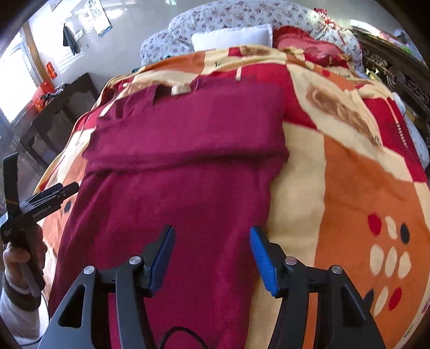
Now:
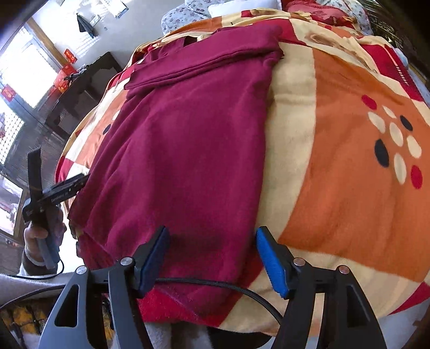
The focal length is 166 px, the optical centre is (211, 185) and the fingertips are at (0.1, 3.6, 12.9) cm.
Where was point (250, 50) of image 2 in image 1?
[243, 151]
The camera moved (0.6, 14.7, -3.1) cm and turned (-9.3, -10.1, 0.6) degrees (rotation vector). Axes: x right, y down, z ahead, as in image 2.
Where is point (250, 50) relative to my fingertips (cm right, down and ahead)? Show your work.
Same point in image 1: (243, 151)
Lens distortion: too large to triangulate
Depth: about 19.1 cm
Right of the camera: about 6.0 cm
Down from the camera: about -21.3 cm
Offset = (right, down, depth) - fingertips = (6.0, -21.3, 19.1) - (0.1, 3.6, 12.9) = (5.9, -24.9, 6.2) cm
Would the fingertips close on that exact spot? no
